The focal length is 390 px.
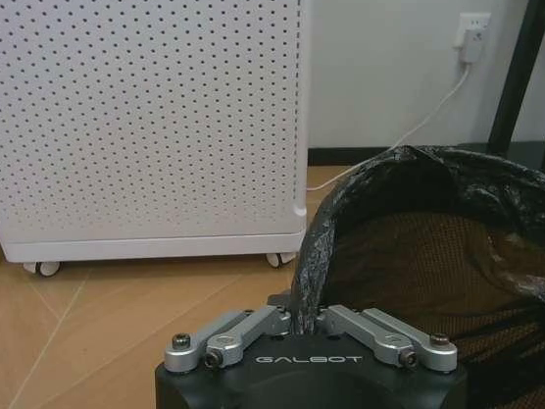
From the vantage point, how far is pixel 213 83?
575 mm

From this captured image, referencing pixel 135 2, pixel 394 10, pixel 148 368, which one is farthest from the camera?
pixel 394 10

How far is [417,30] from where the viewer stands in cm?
104.5

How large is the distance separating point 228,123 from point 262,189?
128 mm

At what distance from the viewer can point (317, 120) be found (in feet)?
3.782

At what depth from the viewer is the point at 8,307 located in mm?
694

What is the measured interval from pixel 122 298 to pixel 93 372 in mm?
158

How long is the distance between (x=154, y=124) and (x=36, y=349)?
0.408 meters

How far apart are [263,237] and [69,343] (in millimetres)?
366

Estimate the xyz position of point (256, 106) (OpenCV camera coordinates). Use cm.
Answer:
(-2.5, -15.0, 59.5)

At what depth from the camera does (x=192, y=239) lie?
70.3 centimetres

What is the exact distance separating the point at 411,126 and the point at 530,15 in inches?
15.29

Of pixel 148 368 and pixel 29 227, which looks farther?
pixel 29 227

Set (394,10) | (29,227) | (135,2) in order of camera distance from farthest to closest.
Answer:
(394,10) → (29,227) → (135,2)

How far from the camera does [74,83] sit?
0.563 meters

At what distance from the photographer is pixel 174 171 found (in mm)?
638

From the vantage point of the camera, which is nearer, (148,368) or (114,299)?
(148,368)

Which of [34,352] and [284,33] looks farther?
[34,352]

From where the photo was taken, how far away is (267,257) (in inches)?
30.52

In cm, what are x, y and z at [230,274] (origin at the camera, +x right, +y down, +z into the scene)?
(-8.3, 14.0, 77.3)

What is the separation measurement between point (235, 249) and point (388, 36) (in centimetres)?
74.2

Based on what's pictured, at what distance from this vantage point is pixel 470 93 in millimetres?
1133

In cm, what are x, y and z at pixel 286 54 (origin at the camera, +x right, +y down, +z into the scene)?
(2.1, -21.7, 56.1)
